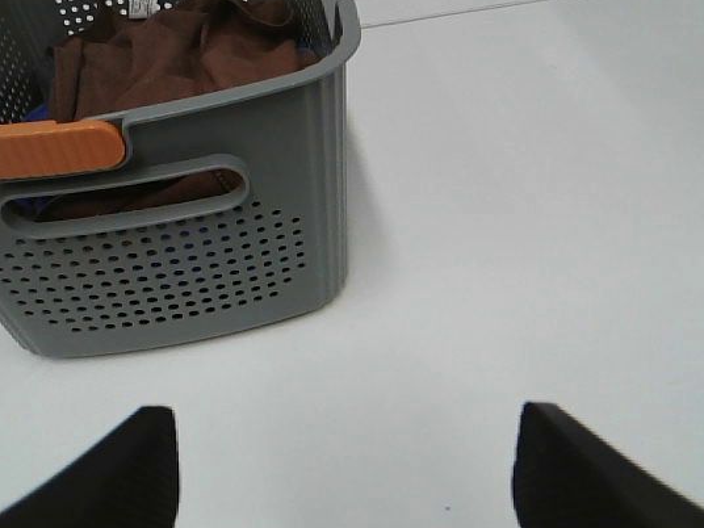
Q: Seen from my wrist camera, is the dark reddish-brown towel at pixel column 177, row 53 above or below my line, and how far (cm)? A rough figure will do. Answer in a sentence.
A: To bring the jaws onto the dark reddish-brown towel at pixel column 177, row 53 vertically in the wrist view, the gripper should travel 6 cm up.
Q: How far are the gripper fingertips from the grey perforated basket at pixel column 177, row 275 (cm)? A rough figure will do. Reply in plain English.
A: Distance from the fingertips to the grey perforated basket at pixel column 177, row 275: 28 cm.
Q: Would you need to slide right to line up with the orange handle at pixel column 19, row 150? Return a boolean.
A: False
